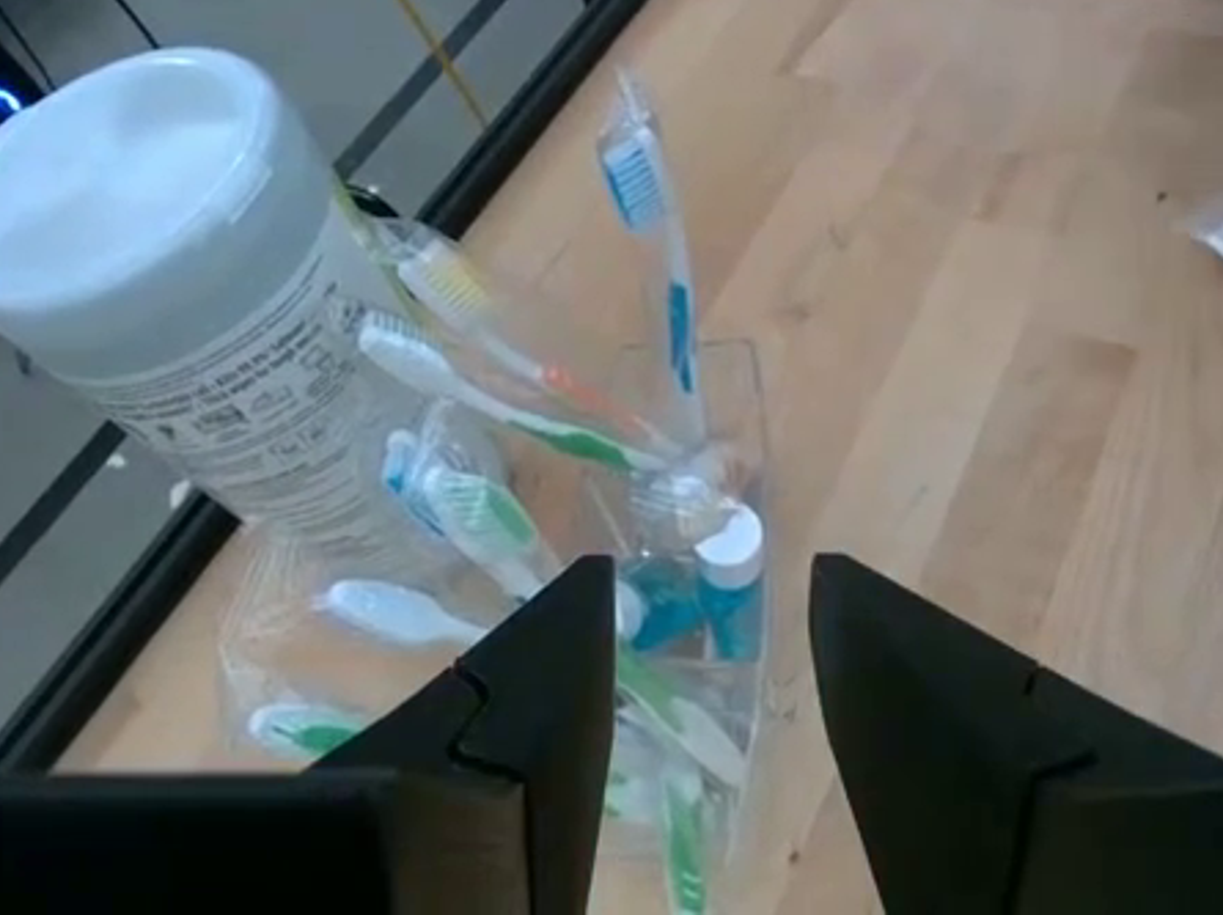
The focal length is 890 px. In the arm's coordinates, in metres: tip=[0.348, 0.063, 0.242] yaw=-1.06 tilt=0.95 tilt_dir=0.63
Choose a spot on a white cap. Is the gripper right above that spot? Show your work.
White cap: at (732, 553)
Going straight down, the gripper lands at: (772, 870)
Offset right in the image ≈ -0.003 m
Offset up in the image ≈ 0.077 m
Image right, in the arm's axes = (cos(yaw), sin(yaw)) = (cos(-1.06), sin(-1.06)) = (0.489, -0.872)
Image up, in the arm's axes = (-sin(yaw), cos(yaw)) = (0.872, 0.489)
Move = offset right × image right + offset up × image up = -0.003 × (0.489, -0.872) + 0.077 × (0.872, 0.489) = (0.066, 0.040) m
Target = tip + move = (0.348, 0.063) + (0.066, 0.040) = (0.414, 0.103) m
Length of the move = √(0.066² + 0.040²) = 0.077 m
Lined up (within 0.02 m)? 0.077 ≥ 0.02, so no
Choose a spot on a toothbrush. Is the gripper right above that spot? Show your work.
Toothbrush: at (388, 339)
Going straight down, the gripper lands at: (772, 870)
Offset right in the image ≈ -0.100 m
Offset up in the image ≈ 0.129 m
Image right, in the arm's axes = (cos(yaw), sin(yaw)) = (cos(-1.06), sin(-1.06)) = (0.489, -0.872)
Image up, in the arm's axes = (-sin(yaw), cos(yaw)) = (0.872, 0.489)
Move = offset right × image right + offset up × image up = -0.100 × (0.489, -0.872) + 0.129 × (0.872, 0.489) = (0.064, 0.150) m
Target = tip + move = (0.348, 0.063) + (0.064, 0.150) = (0.412, 0.213) m
Length of the move = √(0.064² + 0.150²) = 0.163 m
Lined up (within 0.02 m)? 0.163 ≥ 0.02, so no
